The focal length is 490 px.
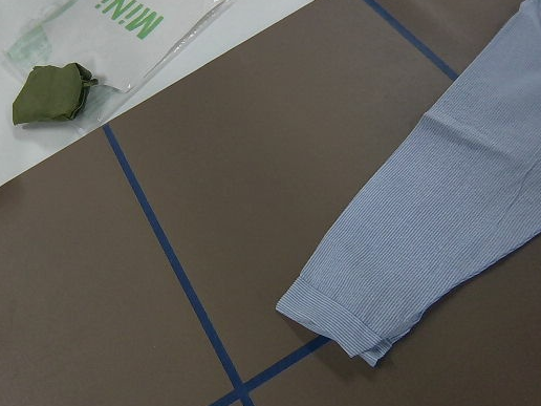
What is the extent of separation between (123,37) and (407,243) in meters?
0.647

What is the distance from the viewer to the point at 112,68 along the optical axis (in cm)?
85.2

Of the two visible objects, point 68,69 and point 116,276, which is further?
point 68,69

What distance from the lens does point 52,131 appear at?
2.664 feet

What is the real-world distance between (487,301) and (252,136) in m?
0.323

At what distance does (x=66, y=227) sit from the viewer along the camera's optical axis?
1.980 feet

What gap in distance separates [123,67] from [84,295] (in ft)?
1.484

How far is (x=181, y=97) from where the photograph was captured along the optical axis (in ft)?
2.173

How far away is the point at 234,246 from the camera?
21.89 inches

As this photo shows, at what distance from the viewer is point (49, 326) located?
0.549 meters

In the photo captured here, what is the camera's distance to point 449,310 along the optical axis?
0.489 metres

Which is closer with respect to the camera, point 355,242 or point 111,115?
point 355,242

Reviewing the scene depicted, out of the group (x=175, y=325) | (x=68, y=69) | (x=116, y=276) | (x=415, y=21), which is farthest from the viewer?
(x=68, y=69)

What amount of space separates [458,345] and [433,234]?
0.115m

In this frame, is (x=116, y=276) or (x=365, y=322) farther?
(x=116, y=276)

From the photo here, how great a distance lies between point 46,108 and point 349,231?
1.801ft

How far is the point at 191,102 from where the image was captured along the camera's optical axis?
2.154 feet

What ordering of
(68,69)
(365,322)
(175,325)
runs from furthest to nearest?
(68,69)
(175,325)
(365,322)

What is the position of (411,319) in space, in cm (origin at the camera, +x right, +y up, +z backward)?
(13.7, -11.4, -48.2)

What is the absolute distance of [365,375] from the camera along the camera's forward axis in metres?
0.476

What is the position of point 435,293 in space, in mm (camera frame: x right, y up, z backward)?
(163, -90, -491)

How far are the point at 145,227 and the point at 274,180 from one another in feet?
0.544

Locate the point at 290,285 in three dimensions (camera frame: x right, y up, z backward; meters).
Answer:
(0.022, -0.089, -0.526)
